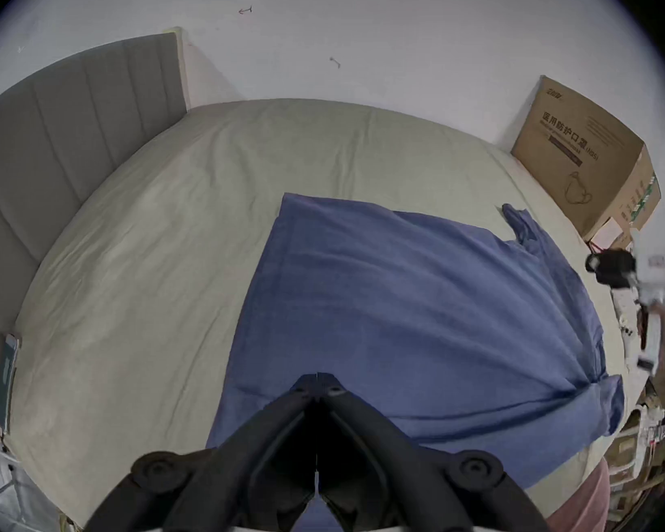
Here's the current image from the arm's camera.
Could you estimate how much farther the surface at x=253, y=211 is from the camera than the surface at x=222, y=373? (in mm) ~125 millimeters
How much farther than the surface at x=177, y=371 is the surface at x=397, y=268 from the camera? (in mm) ~103 millimeters
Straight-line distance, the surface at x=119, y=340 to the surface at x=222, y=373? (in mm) ~129 millimeters
